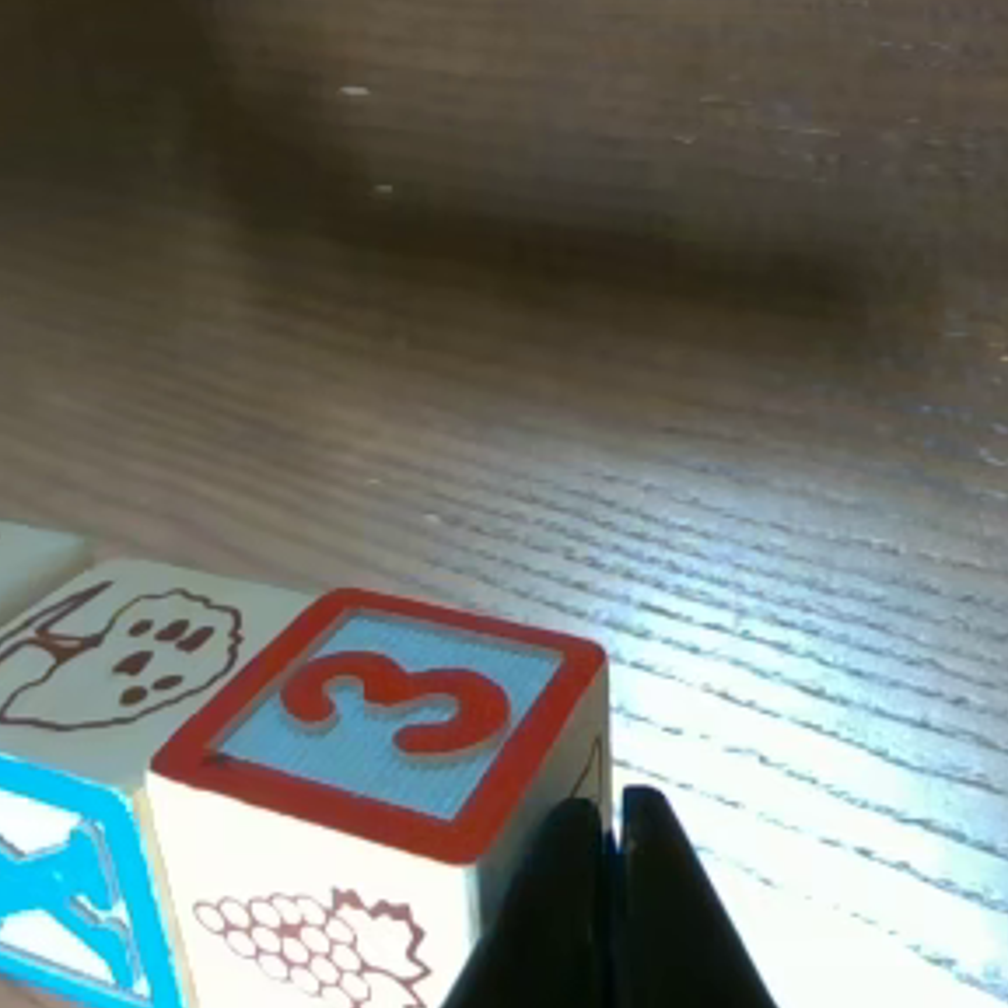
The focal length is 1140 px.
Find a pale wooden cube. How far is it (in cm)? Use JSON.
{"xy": [365, 775], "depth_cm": 9.2}
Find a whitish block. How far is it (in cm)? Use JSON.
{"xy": [15, 743], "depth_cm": 10.0}
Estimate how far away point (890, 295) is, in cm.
16.5
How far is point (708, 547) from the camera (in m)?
0.182
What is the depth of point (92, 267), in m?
0.226
